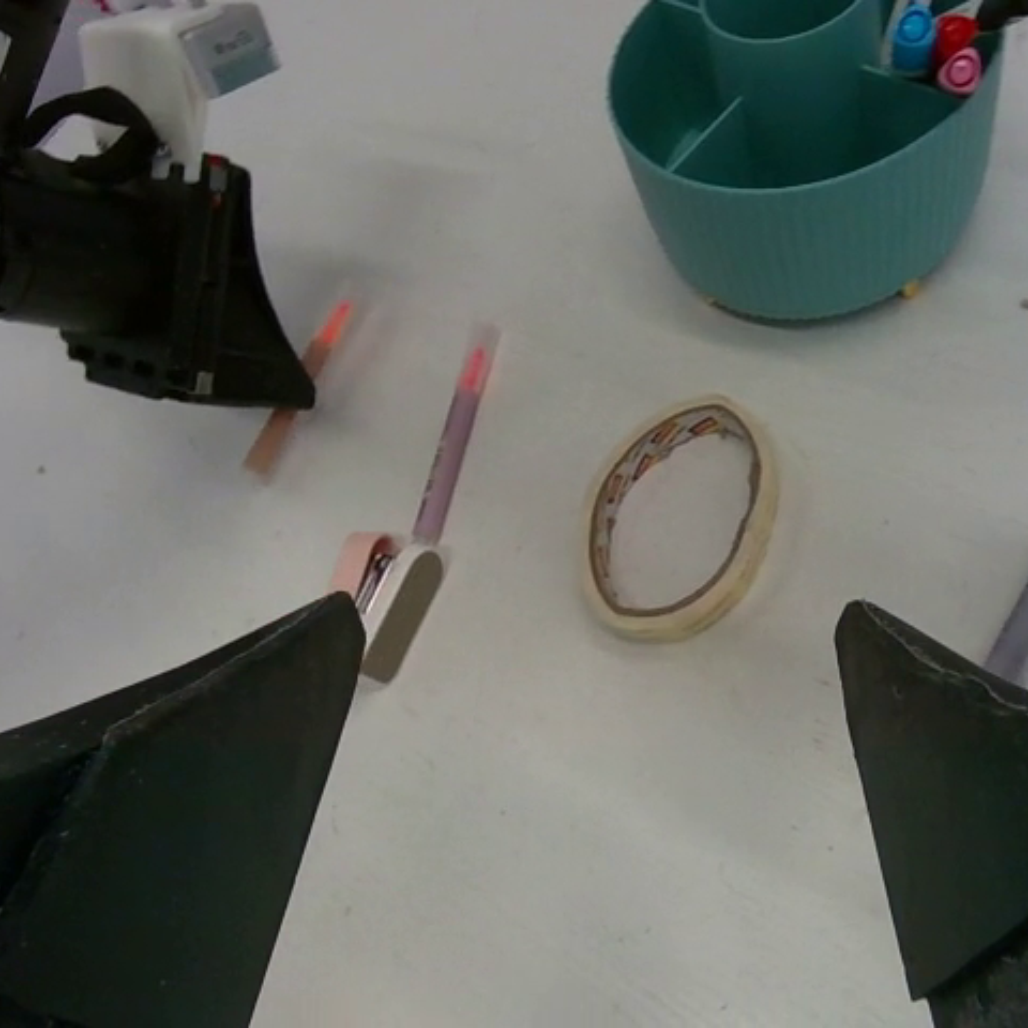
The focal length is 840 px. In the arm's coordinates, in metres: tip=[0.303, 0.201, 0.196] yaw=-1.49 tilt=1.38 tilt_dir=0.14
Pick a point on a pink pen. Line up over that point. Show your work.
Pink pen: at (472, 380)
Spot straight below the gripper: (756, 793)
Offset right in the picture ≈ -0.125 m
Offset up in the picture ≈ 0.200 m
Picture right, in the arm's axes = (cos(yaw), sin(yaw)) = (cos(-1.49), sin(-1.49)) = (0.081, -0.997)
Picture up, in the arm's axes = (-sin(yaw), cos(yaw)) = (0.997, 0.081)
Move = offset right · picture right + offset up · picture up = -0.125 · (0.081, -0.997) + 0.200 · (0.997, 0.081) = (0.189, 0.141) m
Goal = tip + move = (0.303, 0.201) + (0.189, 0.141) = (0.492, 0.342) m
Length of the move = √(0.189² + 0.141²) = 0.236 m
Lined up already (within 0.02 m)? 0.236 ≥ 0.02, so no
